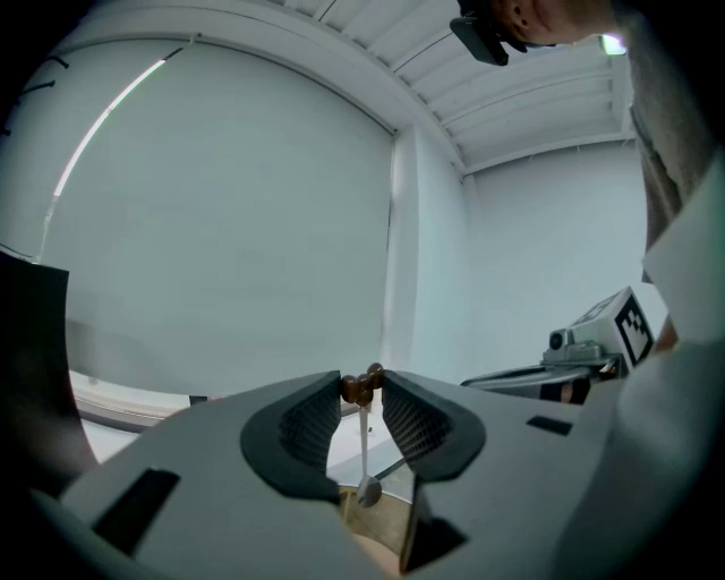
Am I right that point (491, 299) is closer to the camera than point (265, 197), or not? Reply YES or NO. Answer: NO
I'd like to know which is nearer the camera: point (409, 148) or point (395, 389). Answer in a sentence. Answer: For point (409, 148) versus point (395, 389), closer to the camera is point (395, 389).
If you measured from the camera, how much farther would point (416, 293) be than point (270, 203)? Answer in a sentence. Answer: Relative to point (270, 203), point (416, 293) is further back by 27.3 centimeters.
